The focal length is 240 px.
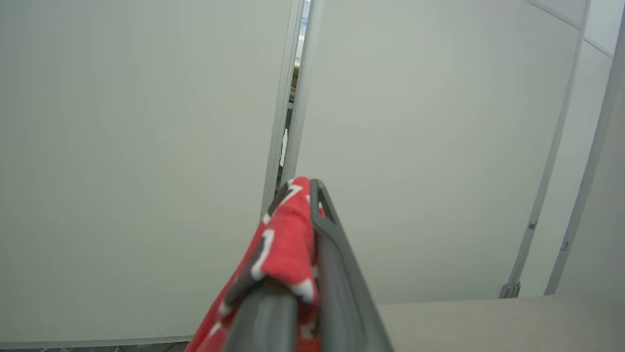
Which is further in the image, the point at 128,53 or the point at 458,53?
the point at 458,53

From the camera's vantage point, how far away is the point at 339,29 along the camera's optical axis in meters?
0.592

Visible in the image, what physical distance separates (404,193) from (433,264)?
31.9 centimetres

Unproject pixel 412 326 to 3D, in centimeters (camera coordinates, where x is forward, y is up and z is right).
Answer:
(42.9, -27.6, 18.7)

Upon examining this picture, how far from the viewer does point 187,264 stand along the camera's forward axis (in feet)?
2.015

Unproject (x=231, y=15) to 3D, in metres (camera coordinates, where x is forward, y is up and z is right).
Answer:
(0.530, 0.360, -0.177)

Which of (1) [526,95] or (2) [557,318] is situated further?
(1) [526,95]

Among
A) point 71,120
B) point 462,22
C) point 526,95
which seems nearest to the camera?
point 71,120

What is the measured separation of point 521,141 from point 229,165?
0.986 meters

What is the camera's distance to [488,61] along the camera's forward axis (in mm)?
717

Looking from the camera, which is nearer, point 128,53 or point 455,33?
point 128,53

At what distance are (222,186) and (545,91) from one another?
1.119 m

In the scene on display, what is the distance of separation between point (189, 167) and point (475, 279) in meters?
1.102

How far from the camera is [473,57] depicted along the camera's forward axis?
0.701 meters

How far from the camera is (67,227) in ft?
1.691

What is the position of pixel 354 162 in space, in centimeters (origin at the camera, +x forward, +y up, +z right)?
(68.5, 3.7, 12.5)

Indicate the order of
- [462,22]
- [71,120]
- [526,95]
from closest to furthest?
[71,120], [462,22], [526,95]

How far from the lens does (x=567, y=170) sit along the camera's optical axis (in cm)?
83.7

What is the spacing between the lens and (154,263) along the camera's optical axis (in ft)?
1.930

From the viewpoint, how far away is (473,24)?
2.218 ft

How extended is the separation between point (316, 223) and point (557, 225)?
1.244 metres

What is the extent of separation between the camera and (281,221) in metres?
0.073

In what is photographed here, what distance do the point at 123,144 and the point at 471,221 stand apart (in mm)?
1077
